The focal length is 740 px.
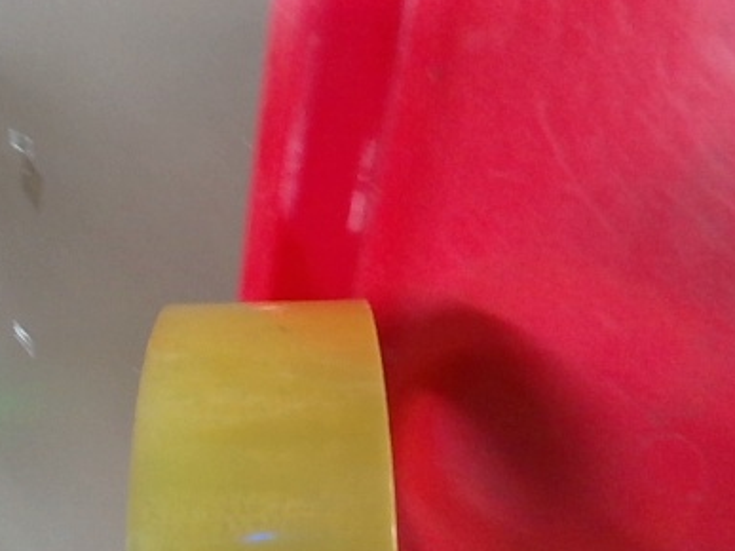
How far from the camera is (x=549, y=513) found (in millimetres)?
198

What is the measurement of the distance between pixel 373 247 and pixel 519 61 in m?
0.07

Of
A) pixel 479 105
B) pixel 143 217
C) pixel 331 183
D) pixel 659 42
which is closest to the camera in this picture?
pixel 659 42

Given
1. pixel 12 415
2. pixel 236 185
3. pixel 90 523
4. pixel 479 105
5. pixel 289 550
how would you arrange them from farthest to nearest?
1. pixel 12 415
2. pixel 90 523
3. pixel 236 185
4. pixel 479 105
5. pixel 289 550

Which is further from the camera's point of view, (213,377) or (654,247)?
(654,247)

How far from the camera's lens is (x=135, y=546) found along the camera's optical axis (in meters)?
0.13

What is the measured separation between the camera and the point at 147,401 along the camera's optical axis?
0.14m

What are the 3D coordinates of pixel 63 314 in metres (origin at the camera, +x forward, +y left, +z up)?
(0.424, 0.180, -0.023)

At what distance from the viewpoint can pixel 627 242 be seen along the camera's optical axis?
17.5 centimetres

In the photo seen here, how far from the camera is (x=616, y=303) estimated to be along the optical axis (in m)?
0.18

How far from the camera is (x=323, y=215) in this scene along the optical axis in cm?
22.5

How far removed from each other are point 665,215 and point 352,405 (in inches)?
3.26

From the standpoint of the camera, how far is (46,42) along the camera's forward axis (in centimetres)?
38.8

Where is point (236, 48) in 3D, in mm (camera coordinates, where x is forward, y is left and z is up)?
(272, 48, 83)

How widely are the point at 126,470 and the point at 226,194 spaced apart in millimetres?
189

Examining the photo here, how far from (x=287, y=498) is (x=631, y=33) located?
0.12 meters

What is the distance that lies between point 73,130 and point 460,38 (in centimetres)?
25.2

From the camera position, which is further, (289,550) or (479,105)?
(479,105)

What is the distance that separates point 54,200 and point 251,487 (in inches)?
12.92

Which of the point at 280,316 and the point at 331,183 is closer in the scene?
the point at 280,316

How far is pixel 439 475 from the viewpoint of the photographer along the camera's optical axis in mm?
225

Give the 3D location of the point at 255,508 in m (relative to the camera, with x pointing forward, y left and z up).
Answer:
(0.131, 0.021, -0.043)

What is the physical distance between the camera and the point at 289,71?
0.20 metres
